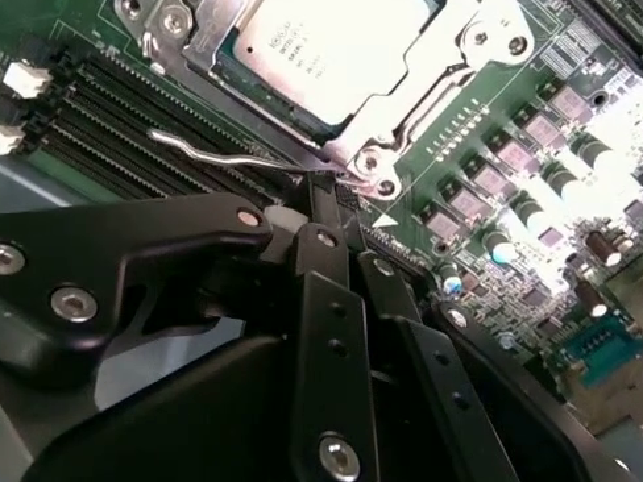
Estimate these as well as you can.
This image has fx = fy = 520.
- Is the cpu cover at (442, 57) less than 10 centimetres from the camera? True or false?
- false
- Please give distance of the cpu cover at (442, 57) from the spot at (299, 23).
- 4 centimetres
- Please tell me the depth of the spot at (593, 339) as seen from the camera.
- 21 centimetres
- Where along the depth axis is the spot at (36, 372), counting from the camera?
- 7 centimetres
